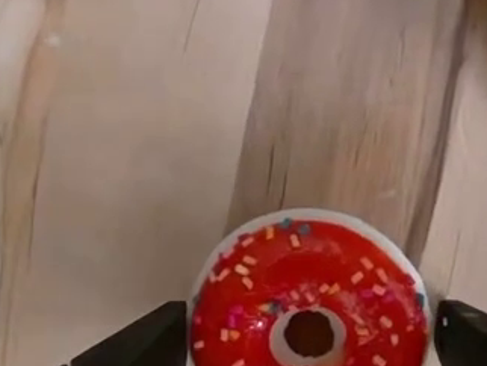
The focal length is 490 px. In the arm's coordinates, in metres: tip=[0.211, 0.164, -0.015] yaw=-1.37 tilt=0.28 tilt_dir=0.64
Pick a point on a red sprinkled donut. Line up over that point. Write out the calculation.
Red sprinkled donut: at (309, 333)
Spot straight below the gripper: (316, 319)
Error right in the picture ~ -0.001 m
Error up in the picture ~ -0.001 m
Picture right, in the arm's axes = (cos(yaw), sin(yaw)) = (cos(-1.37), sin(-1.37)) = (0.199, -0.980)
Picture up, in the arm's axes = (-sin(yaw), cos(yaw)) = (0.980, 0.199)
Move = error right * picture right + error up * picture up = -0.001 * (0.199, -0.980) + (-0.001) * (0.980, 0.199) = (-0.001, 0.001) m
Goal = tip + move = (0.211, 0.164) + (-0.001, 0.001) = (0.210, 0.165) m
Length of the move = sqrt((-0.001)**2 + 0.001**2) = 0.001 m
Already lined up (within 0.02 m)? 0.001 < 0.02, so yes
